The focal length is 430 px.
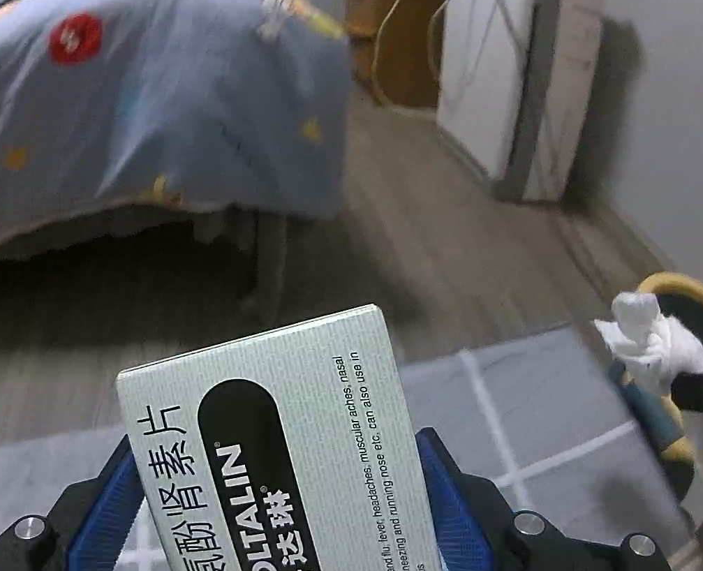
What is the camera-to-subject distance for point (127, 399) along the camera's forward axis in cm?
8.7

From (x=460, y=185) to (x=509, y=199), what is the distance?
0.419ft

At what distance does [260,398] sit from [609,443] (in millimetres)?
308

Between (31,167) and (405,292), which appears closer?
(31,167)

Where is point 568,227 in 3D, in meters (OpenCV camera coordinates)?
(0.535, -0.151, 0.953)

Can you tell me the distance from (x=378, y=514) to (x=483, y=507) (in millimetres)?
22

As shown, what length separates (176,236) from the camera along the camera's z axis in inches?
32.03

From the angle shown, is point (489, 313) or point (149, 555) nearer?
point (149, 555)

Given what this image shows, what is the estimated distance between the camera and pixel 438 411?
0.30 m

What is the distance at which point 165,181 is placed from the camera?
1.553ft

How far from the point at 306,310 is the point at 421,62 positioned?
1.11m

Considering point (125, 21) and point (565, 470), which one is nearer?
point (565, 470)

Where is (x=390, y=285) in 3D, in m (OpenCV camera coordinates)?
(0.068, 0.000, 0.741)

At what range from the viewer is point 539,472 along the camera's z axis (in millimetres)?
262

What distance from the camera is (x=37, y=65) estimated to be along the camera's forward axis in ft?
1.28

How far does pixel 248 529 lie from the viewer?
3.16 inches

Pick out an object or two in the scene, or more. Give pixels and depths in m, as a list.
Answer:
- pale green Coltalin medicine box [282, 518]: 0.081 m

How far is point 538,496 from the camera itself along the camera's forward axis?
0.815ft
